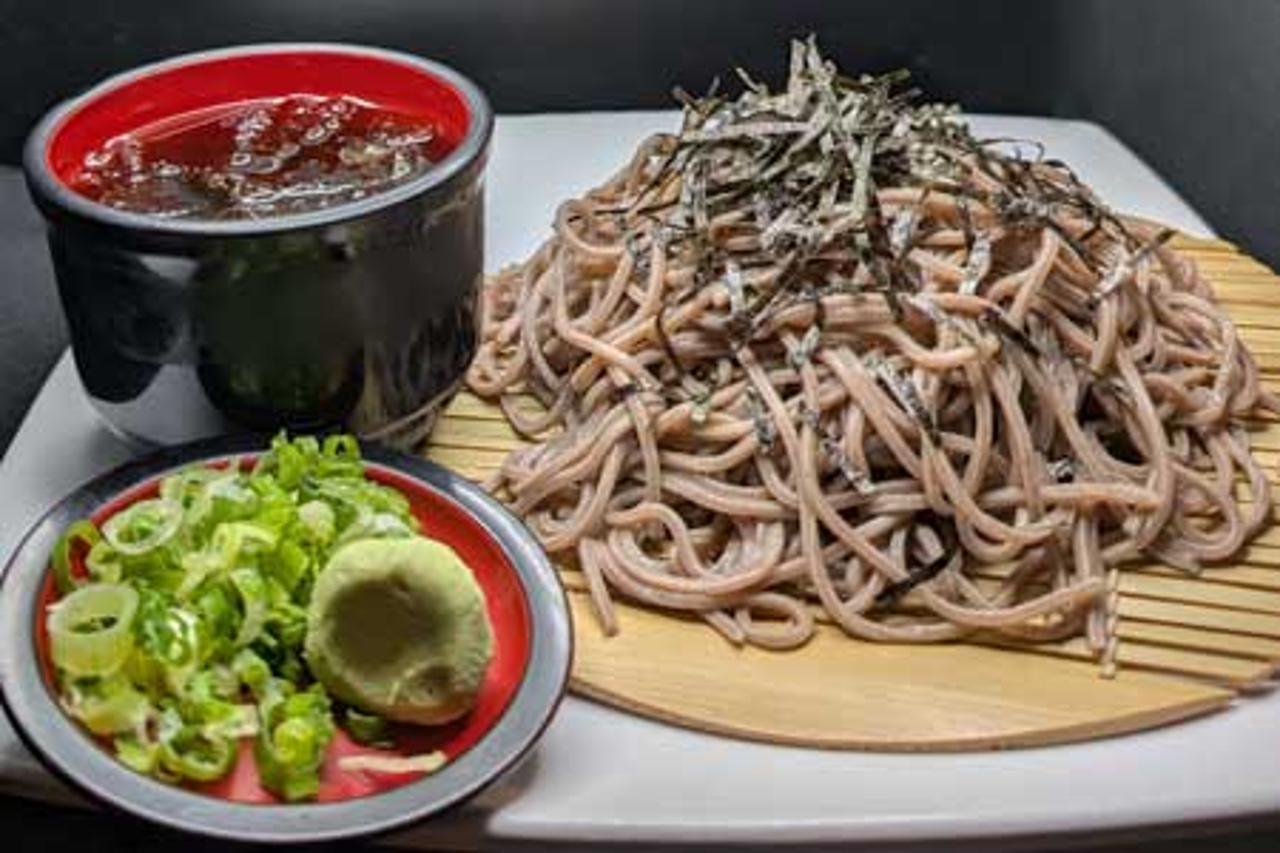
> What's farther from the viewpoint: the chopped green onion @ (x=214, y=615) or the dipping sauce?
dipping sauce
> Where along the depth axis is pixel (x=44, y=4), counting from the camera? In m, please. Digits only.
0.601
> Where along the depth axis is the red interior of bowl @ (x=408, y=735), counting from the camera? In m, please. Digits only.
0.378
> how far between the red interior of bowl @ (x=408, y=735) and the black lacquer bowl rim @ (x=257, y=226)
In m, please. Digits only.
0.091
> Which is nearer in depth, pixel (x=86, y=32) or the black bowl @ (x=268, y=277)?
black bowl @ (x=268, y=277)
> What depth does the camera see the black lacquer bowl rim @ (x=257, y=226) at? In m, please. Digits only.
0.401
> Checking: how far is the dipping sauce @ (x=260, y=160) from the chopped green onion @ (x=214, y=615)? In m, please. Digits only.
0.098
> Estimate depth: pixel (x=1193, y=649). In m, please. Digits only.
0.412
